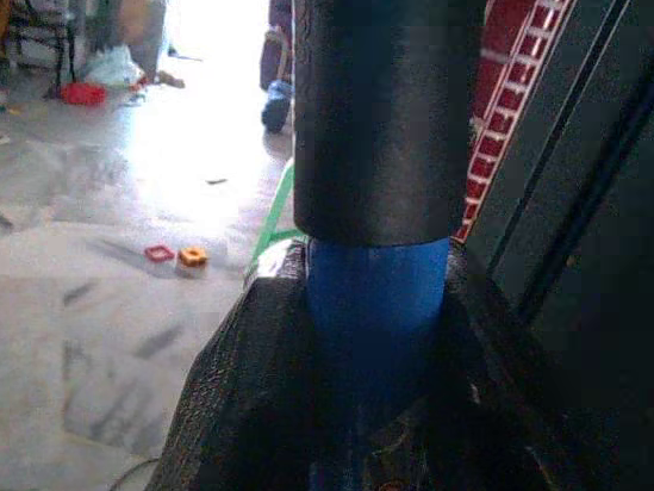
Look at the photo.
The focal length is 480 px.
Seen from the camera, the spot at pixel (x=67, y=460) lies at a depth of 34 in.
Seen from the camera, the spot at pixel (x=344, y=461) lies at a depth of 3 in.
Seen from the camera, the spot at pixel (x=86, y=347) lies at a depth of 42 in.
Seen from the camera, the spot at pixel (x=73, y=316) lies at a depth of 45 in.
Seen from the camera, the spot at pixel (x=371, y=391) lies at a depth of 3 in.
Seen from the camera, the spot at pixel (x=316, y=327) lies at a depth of 3 in.
